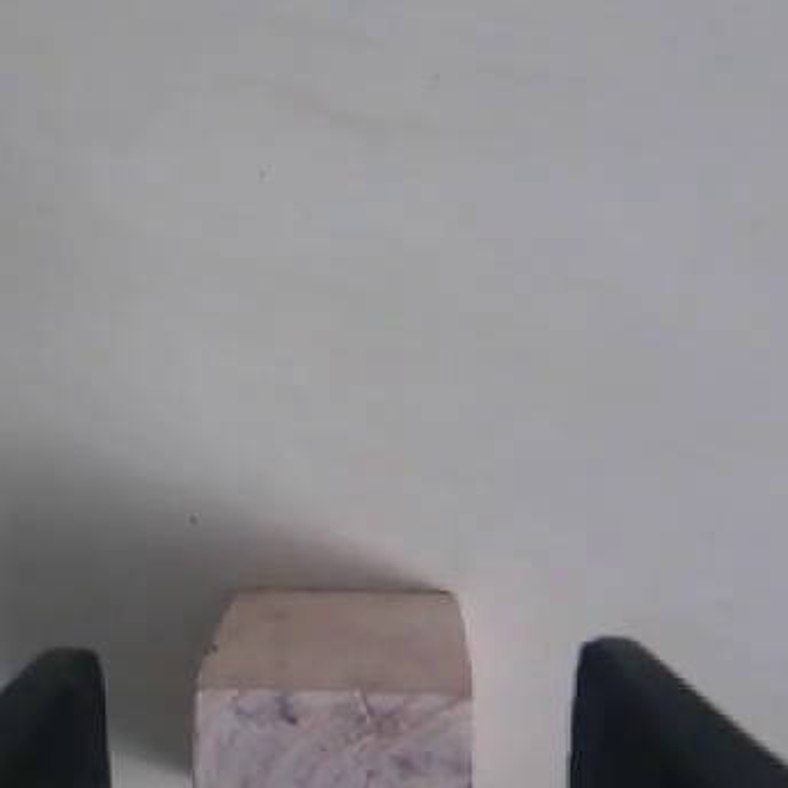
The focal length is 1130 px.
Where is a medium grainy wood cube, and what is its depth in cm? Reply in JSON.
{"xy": [333, 750], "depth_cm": 15.5}
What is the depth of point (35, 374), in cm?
19.1
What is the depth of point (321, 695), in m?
0.154
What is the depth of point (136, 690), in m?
0.201
